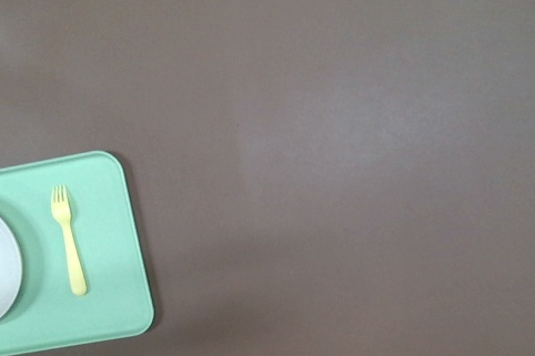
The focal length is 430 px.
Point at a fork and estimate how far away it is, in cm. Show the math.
Location: (60, 200)
Opposite edges: (56, 186), (78, 295)
Apparent span = sqrt((78 - 56)**2 + (295 - 186)**2) = 111 px
Actual span ~ 15.7 cm
Depth = focal length * actual span / apparent span = 430 * 15.7 / 111 = 60.8 cm
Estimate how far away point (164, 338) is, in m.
0.63
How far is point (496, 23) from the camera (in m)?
0.55
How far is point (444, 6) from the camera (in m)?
0.55
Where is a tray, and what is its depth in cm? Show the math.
Location: (48, 318)
Opposite edges: (9, 167), (40, 350)
Apparent span = sqrt((40 - 9)**2 + (350 - 167)**2) = 186 px
Actual span ~ 26.8 cm
Depth = focal length * actual span / apparent span = 430 * 26.8 / 186 = 62.0 cm
